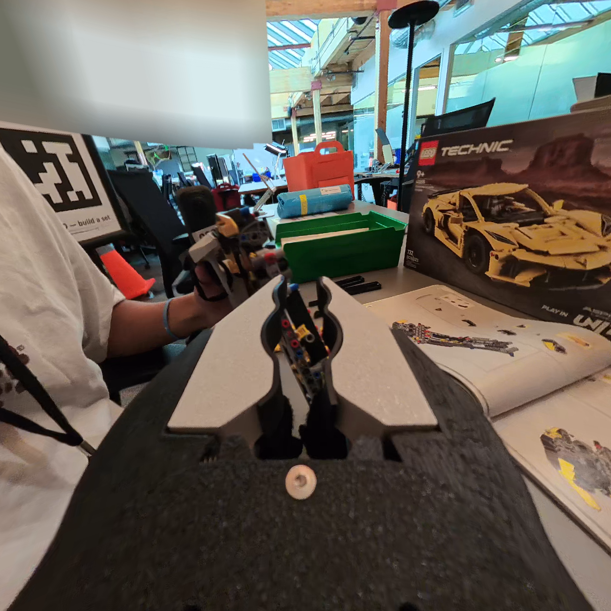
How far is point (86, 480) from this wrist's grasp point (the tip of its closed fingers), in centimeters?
12.0

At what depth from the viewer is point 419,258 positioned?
0.567m

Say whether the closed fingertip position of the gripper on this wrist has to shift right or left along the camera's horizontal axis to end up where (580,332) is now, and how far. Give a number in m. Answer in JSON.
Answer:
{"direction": "right", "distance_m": 0.326}

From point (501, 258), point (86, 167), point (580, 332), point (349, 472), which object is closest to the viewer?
point (349, 472)

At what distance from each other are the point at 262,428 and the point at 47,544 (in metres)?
0.237

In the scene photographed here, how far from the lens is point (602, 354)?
0.921ft

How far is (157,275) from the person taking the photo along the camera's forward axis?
2.915 m

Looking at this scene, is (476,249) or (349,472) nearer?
(349,472)

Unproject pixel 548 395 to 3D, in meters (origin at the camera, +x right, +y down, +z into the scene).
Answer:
(0.256, 0.095, 0.270)

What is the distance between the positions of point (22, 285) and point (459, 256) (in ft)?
1.983

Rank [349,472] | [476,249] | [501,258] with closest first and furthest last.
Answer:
[349,472] → [501,258] → [476,249]

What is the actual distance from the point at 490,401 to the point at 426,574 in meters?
0.265

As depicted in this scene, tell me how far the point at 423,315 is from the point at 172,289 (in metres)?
1.304

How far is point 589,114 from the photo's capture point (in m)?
0.291

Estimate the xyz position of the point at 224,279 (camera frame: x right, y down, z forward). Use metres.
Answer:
(-0.083, -0.027, 0.264)

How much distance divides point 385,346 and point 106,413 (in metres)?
0.340

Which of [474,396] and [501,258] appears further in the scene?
[501,258]

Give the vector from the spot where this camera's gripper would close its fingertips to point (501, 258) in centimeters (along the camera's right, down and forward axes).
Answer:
(31.7, -6.0, 26.2)

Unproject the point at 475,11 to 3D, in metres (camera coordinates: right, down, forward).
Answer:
(2.666, -4.601, 4.018)

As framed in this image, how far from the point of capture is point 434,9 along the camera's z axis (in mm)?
2118

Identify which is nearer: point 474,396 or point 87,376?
point 474,396

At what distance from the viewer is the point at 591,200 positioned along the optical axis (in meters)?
0.306

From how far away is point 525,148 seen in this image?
13.80 inches

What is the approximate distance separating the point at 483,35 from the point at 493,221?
633.7 cm

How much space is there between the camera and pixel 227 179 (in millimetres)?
3848

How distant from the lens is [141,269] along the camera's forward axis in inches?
123.63

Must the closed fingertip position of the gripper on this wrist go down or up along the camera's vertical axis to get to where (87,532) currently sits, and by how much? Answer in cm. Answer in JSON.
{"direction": "down", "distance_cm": 5.6}
